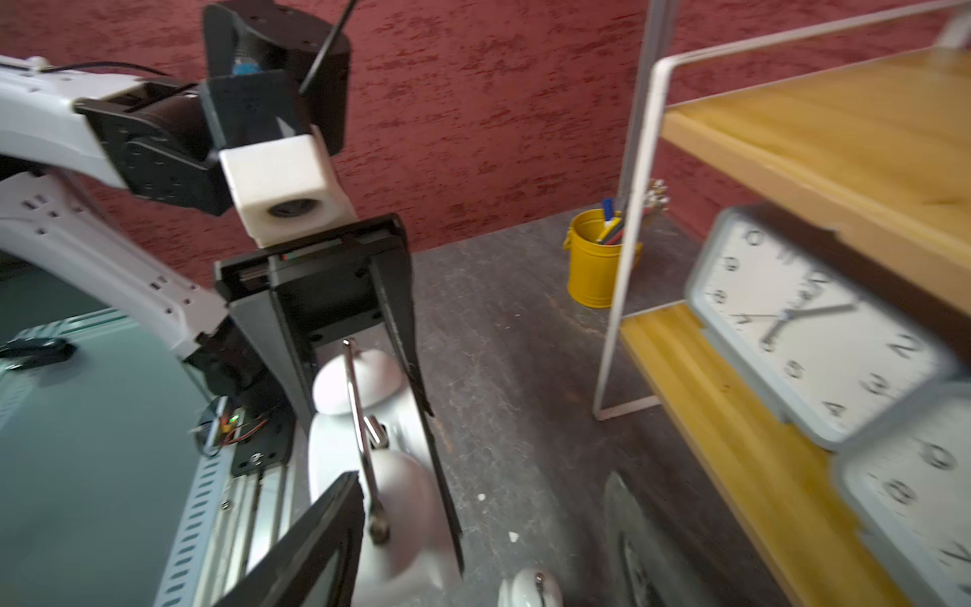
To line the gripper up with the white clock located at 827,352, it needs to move 0.216m to the right.
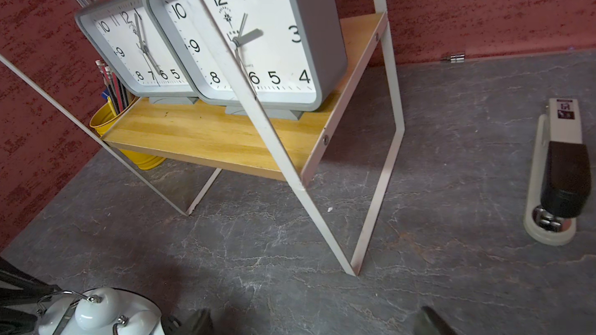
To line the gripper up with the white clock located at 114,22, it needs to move 0.205m to the left.
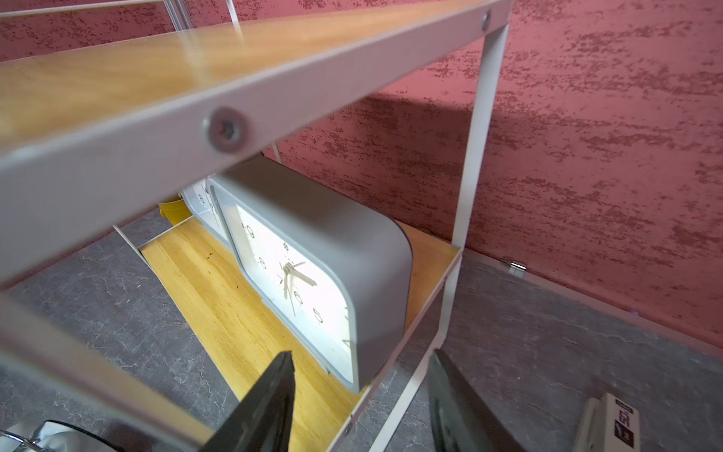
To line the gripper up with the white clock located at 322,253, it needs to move 0.016m to the left.
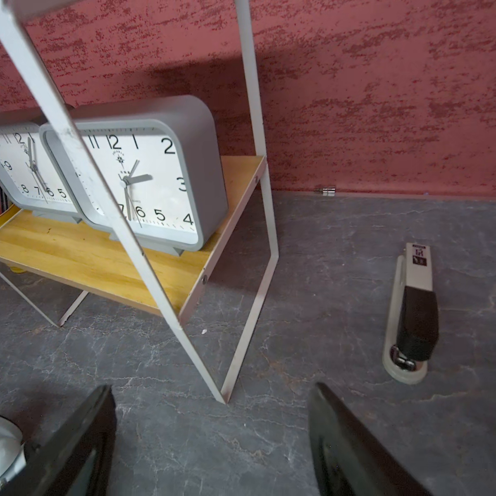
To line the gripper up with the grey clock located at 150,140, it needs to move 0.041m to the left.
